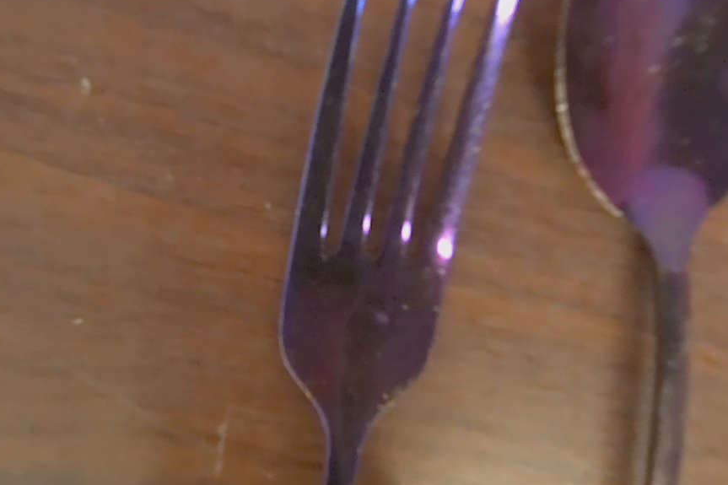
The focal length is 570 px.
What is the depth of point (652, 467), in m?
0.098
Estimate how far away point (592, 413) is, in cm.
9.5
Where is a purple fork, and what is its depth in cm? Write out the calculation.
Position in the image: (363, 293)
Opposite edges: (284, 299), (432, 336)
Apparent span = √((432 - 284)² + (336 - 299)²) = 153 px
Real span ≈ 2.4 cm
Distance = focal length · real span / apparent span = 570 · 2.4 / 153 = 8.9 cm
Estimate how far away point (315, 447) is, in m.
0.094
